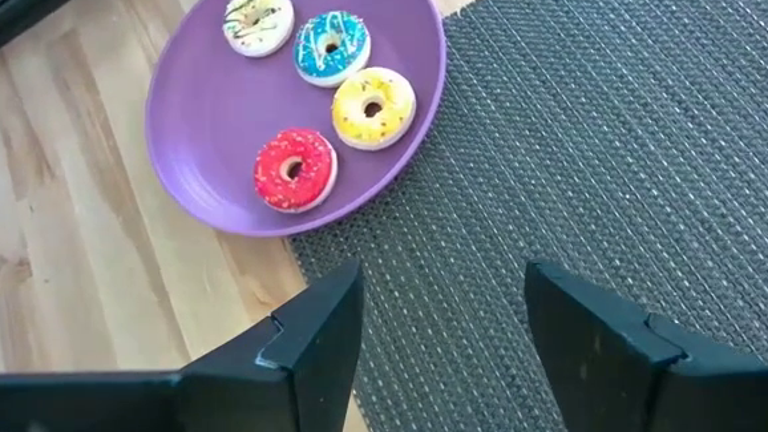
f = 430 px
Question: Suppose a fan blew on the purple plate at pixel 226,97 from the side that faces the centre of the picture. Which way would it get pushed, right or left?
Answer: left

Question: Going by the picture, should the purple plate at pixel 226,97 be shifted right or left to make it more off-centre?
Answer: left

